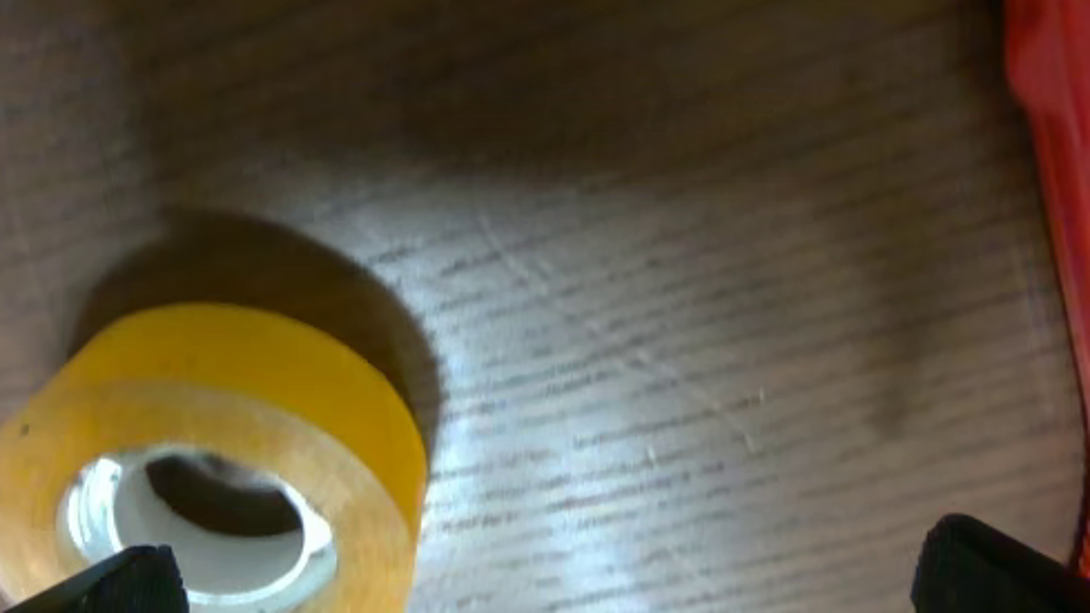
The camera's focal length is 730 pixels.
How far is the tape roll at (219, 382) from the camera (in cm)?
9.0
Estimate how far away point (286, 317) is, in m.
0.097
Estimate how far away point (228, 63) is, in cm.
8.3
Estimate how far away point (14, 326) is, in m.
0.098
